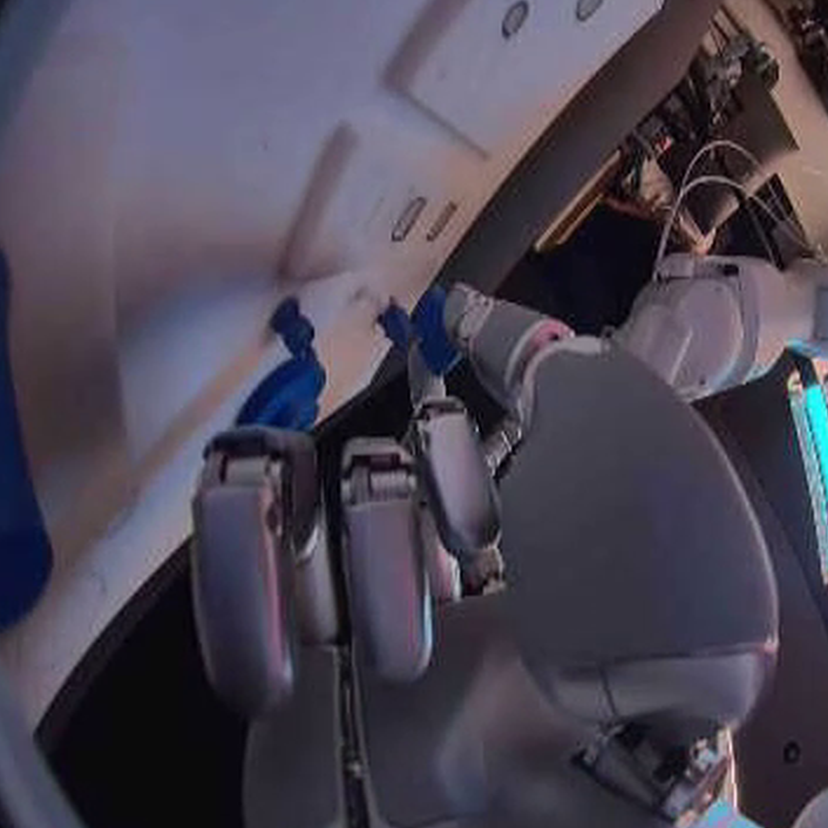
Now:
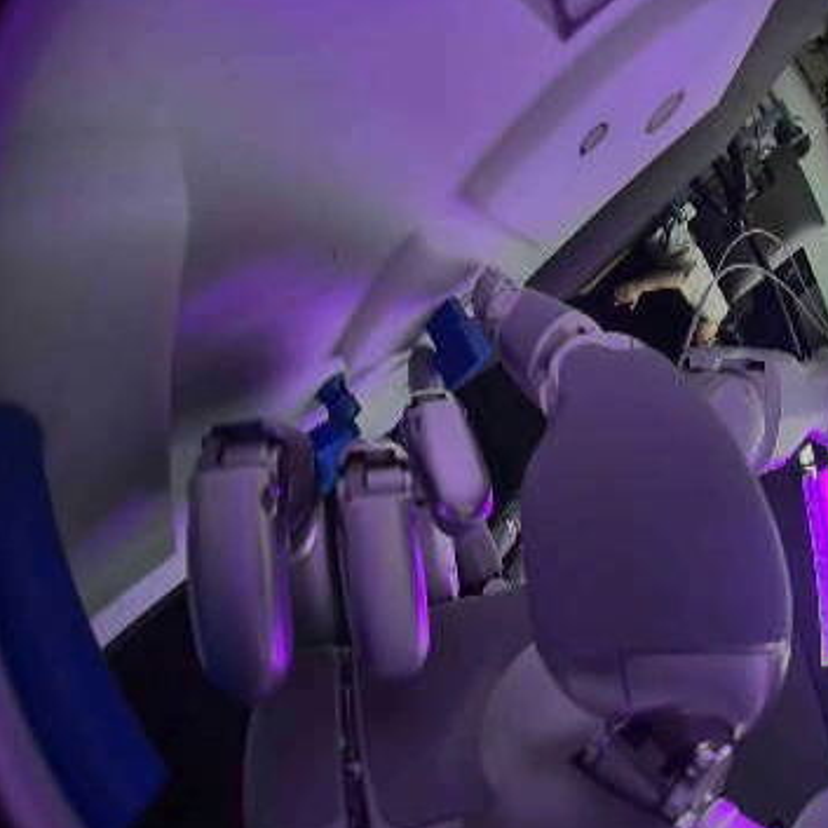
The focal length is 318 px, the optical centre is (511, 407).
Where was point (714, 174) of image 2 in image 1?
[677, 100]
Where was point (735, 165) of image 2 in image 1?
[699, 92]
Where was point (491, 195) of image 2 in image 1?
[413, 79]
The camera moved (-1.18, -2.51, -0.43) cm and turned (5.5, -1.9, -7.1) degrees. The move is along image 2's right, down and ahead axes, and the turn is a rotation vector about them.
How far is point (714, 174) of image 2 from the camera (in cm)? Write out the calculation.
Same point in image 1: (677, 100)
Lens distortion: too large to triangulate
Estimated depth ≈ 54.5 cm
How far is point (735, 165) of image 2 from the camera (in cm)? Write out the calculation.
Same point in image 1: (699, 92)
Lens distortion: too large to triangulate
Estimated depth ≈ 47.2 cm
